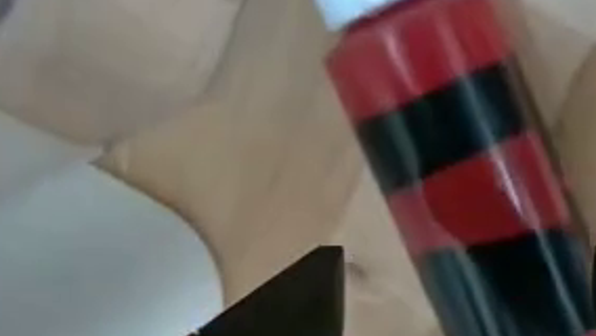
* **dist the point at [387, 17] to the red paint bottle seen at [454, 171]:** 1 inch
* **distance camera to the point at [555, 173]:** 5 inches
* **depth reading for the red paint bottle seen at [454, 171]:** 5 inches
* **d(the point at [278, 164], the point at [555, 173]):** 3 inches
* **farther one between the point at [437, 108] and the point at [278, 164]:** the point at [278, 164]
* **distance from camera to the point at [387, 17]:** 5 inches
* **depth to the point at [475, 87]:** 5 inches
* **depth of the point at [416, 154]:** 5 inches
